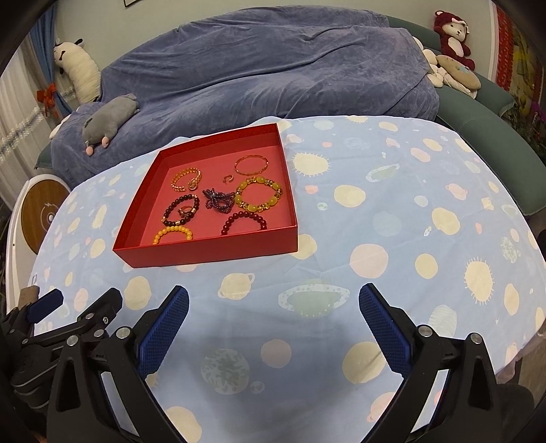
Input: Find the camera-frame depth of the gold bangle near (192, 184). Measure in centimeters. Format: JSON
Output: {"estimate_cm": 34.3}
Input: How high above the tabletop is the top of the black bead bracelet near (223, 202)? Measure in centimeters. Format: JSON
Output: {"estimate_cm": 1.6}
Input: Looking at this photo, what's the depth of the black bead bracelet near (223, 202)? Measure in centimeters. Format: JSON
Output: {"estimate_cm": 30.7}
